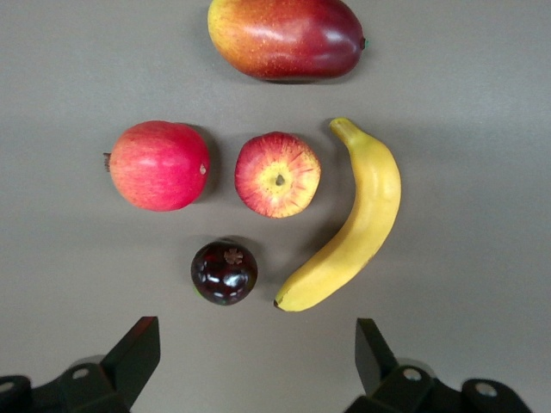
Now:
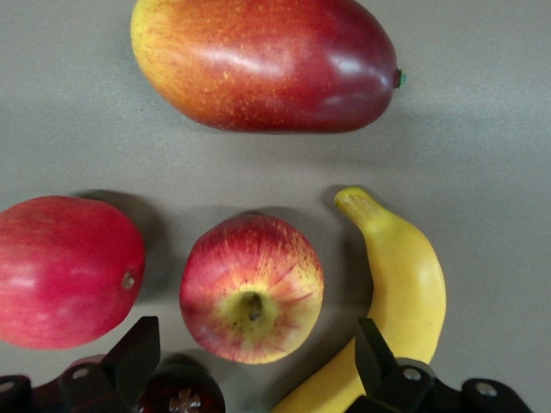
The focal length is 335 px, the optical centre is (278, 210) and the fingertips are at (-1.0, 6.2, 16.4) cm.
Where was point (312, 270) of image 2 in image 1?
[313, 158]
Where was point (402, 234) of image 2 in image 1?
[372, 144]
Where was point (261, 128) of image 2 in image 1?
[282, 74]
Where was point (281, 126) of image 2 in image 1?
[295, 72]
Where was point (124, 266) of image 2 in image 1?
[200, 160]
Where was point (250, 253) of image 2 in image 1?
[277, 143]
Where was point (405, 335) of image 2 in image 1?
[374, 210]
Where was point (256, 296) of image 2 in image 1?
[279, 174]
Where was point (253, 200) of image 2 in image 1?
[275, 128]
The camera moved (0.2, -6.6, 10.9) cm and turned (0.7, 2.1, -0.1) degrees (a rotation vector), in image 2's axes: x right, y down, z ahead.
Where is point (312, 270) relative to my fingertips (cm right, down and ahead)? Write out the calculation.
Same point in image 1: (313, 158)
Lens distortion: small
Corrected for the turn = (313, 158) rotated by (-0.7, -2.1, 0.1) degrees = (301, 162)
Parallax in y = 162 − 270 = -108 px
Pixels from centre = 162 − 210 = -48 px
Depth = (focal length × move down − pixels from centre × move ahead) ÷ parallax = (335 × (-6.6) − (-48) × 10.9) ÷ (-108) = (-2211 − (-523.2)) ÷ (-108) = -1687.8 ÷ (-108) = 15.6 cm
Right of the camera = (x − centre x) × depth ÷ focal length = (312 − 278) × 15.6 ÷ 335 = 1.6 cm
Down from the camera = (y − centre y) × depth ÷ focal length = (270 − 210) × 15.6 ÷ 335 = 2.8 cm
From the fingertips = (right, down, depth) − fingertips = (1.6, 2.8, 15.6) − (-1.0, 6.2, 16.4) = (2.6, -3.4, -0.8) cm
Between the fingers? no
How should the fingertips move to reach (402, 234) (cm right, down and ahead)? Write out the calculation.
Same point in image 1: (372, 144)
Lens distortion: small
Corrected for the turn = (372, 144) rotated by (-0.7, -2.1, 0.1) degrees = (359, 149)
Parallax in y = 149 − 234 = -85 px
Pixels from centre = 149 − 210 = -61 px
Depth = (focal length × move down − pixels from centre × move ahead) ÷ parallax = (335 × (-6.6) − (-61) × 10.9) ÷ (-85) = (-2211 − (-664.9)) ÷ (-85) = -1546.1 ÷ (-85) = 18.2 cm
Right of the camera = (x − centre x) × depth ÷ focal length = (402 − 278) × 18.2 ÷ 335 = 6.7 cm
Down from the camera = (y − centre y) × depth ÷ focal length = (234 − 210) × 18.2 ÷ 335 = 1.3 cm
From the fingertips = (right, down, depth) − fingertips = (6.7, 1.3, 18.2) − (-1.0, 6.2, 16.4) = (7.7, -4.9, 1.8) cm
Between the fingers? no
